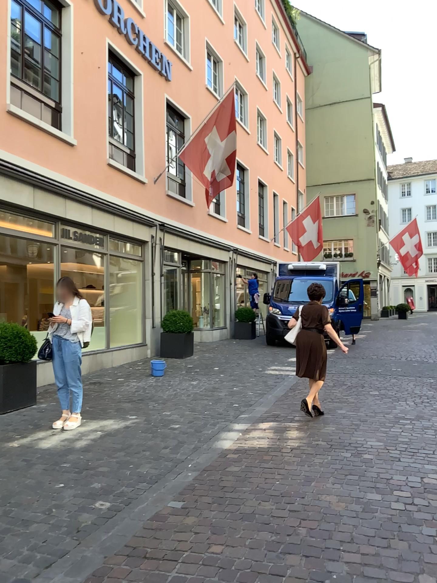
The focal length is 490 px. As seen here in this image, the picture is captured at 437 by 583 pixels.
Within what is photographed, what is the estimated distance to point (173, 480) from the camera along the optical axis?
12.1 feet

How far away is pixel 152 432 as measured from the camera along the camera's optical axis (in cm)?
497

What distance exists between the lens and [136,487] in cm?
358

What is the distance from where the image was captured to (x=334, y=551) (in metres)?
2.60

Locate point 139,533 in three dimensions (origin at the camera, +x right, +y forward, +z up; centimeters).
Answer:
(-48, 288, -144)

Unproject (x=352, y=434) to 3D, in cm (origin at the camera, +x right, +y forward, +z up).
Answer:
(129, 468, -140)

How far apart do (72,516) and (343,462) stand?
6.96 feet

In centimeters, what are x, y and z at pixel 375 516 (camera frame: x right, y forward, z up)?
(96, 298, -140)

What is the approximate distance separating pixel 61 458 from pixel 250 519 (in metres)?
1.97

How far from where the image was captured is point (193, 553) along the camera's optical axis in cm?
262

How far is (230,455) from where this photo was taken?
4.21 meters

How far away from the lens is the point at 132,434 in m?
4.89

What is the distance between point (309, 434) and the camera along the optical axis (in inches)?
186

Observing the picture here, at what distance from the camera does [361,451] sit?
13.8 ft
